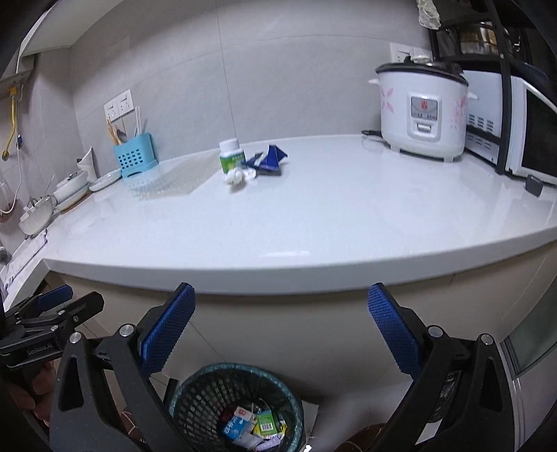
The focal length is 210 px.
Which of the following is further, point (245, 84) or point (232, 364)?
point (245, 84)

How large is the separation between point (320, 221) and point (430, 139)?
333 millimetres

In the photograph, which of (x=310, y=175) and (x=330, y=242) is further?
(x=310, y=175)

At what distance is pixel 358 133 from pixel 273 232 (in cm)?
54.6

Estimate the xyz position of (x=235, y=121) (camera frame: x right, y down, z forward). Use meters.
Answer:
(-0.153, -0.334, 0.611)

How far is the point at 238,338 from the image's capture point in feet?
1.020

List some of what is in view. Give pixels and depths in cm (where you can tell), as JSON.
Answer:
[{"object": "microwave", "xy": [515, 128]}, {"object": "rice cooker", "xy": [423, 111], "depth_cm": 31.5}]

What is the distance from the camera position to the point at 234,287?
204 mm

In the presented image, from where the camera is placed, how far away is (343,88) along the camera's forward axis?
0.531 m

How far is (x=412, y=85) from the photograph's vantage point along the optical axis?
302 mm

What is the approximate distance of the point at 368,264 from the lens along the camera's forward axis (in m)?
0.179

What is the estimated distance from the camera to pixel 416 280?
190 mm

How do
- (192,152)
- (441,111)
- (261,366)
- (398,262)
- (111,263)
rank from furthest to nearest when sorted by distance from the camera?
(192,152) > (261,366) > (441,111) > (111,263) > (398,262)

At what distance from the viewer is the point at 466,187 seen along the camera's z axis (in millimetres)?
267

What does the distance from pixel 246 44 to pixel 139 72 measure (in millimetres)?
404

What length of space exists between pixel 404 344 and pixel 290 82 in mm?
668

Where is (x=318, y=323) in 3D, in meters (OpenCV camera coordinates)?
(0.046, 0.128, 0.263)

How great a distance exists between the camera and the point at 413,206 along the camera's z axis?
24.0cm
